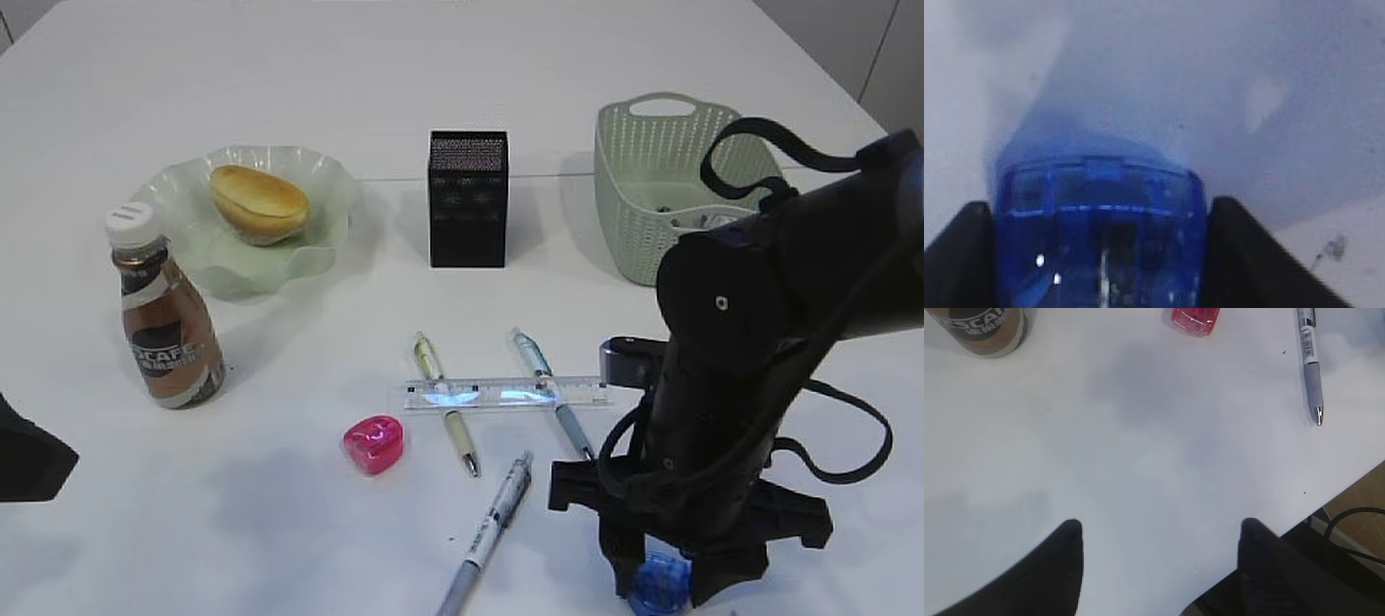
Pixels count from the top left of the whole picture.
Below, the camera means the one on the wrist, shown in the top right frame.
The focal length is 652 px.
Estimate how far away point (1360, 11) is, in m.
0.11
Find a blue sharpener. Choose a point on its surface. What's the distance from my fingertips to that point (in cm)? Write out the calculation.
Where the fingertips would meet: at (1094, 218), depth ≈ 12.1 cm
Blue sharpener: at (1099, 259), depth ≈ 11.0 cm
Ahead = object depth - fingertip depth = 11.0 - 12.1 = -1.1 cm
Right of the fingertips ≈ 0.1 cm
Down from the fingertips ≈ 0.4 cm
Straight-line distance = √(ahead² + right² + down²) = √((-1.1)² + 0.1² + 0.4²) = 1.2 cm
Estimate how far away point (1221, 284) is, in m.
0.10
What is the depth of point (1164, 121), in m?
0.12
